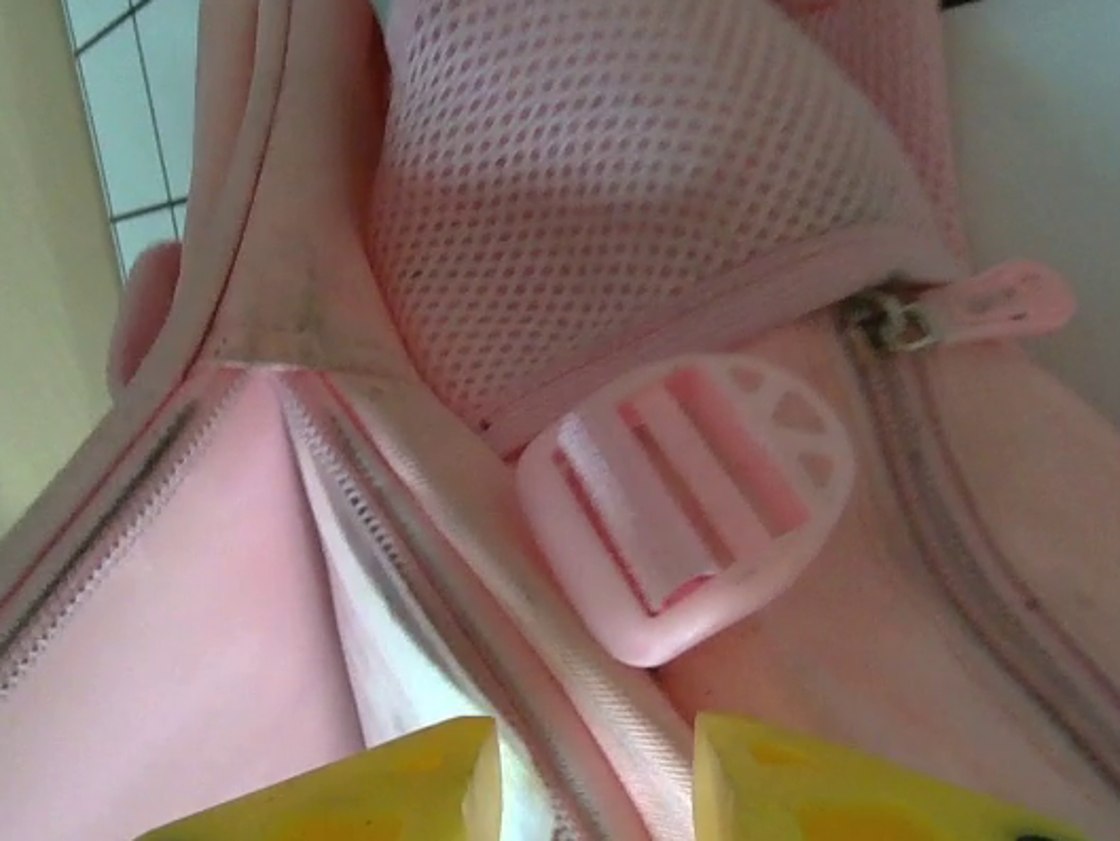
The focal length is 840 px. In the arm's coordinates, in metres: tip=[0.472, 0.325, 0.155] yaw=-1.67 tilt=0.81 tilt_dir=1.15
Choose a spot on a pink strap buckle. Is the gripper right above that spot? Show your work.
Pink strap buckle: pixel (693, 490)
Spot straight below the gripper: (730, 672)
Offset right in the image ~ -0.003 m
Offset up in the image ~ 0.026 m
Image right, in the arm's axes = (cos(yaw), sin(yaw)) = (cos(-1.67), sin(-1.67)) = (-0.099, -0.995)
Image up, in the arm's axes = (-sin(yaw), cos(yaw)) = (0.995, -0.099)
Move = offset right * image right + offset up * image up = -0.003 * (-0.099, -0.995) + 0.026 * (0.995, -0.099) = (0.026, 0.000) m
Target = tip + move = (0.472, 0.325) + (0.026, 0.000) = (0.498, 0.325) m
Length of the move = sqrt(0.026**2 + 0.000**2) = 0.026 m
Lined up (within 0.02 m)? 0.026 >= 0.02, so no
